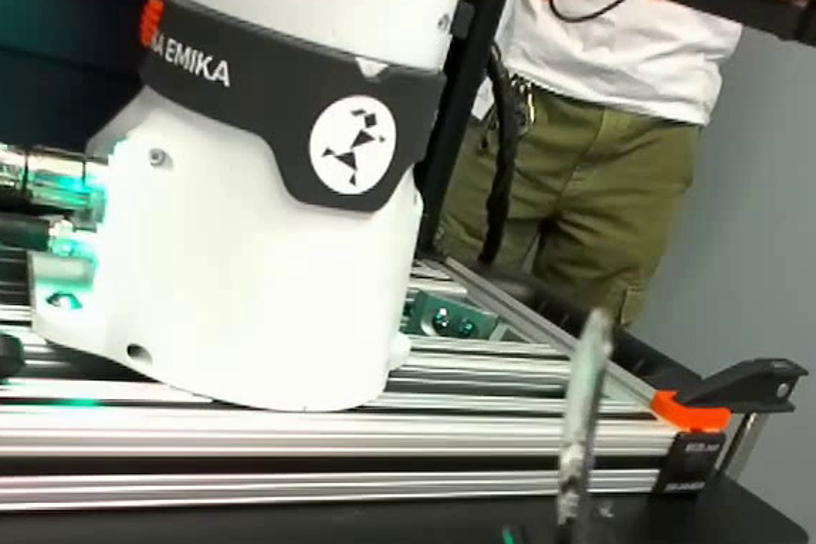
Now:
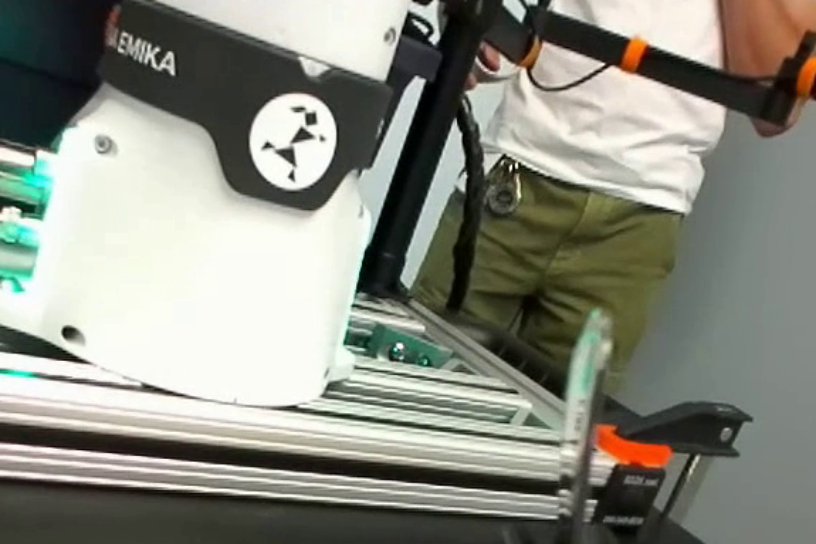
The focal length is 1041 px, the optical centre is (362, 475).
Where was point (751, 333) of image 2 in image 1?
[770, 240]
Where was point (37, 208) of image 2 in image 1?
[84, 215]
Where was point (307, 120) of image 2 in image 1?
[366, 122]
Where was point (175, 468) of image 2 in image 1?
[249, 482]
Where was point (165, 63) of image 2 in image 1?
[218, 73]
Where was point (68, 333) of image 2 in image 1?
[134, 351]
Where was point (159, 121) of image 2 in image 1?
[215, 132]
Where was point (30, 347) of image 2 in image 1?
[96, 368]
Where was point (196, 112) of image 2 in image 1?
[254, 123]
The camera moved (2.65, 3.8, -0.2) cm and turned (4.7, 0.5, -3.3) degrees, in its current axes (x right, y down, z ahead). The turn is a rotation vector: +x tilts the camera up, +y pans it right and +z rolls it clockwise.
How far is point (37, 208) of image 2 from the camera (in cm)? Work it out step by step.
Match in image 1: (84, 215)
Lens distortion: small
With the camera's turn undone = (84, 215) rotated by (-4.7, -0.5, 3.3) degrees = (92, 288)
Parallax in y = 288 − 208 = 80 px
Pixels from centre = 288 − 475 = -187 px
Depth = (focal length × move down − pixels from centre × move ahead) / parallax = (1041 × 3.8 − (-187) × (-0.2)) / 80 = (3955.8 − 37.4) / 80 = 3918.4 / 80 = 49.0 cm
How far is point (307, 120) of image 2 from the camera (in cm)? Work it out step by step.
Match in image 1: (366, 122)
Lens distortion: small
With the camera's turn undone = (366, 122) rotated by (-4.7, -0.5, 3.3) degrees = (374, 215)
Parallax in y = 215 − 120 = 95 px
Pixels from centre = 215 − 475 = -260 px
Depth = (focal length × move down − pixels from centre × move ahead) / parallax = (1041 × 3.8 − (-260) × (-0.2)) / 95 = (3955.8 − 52) / 95 = 3903.8 / 95 = 41.1 cm
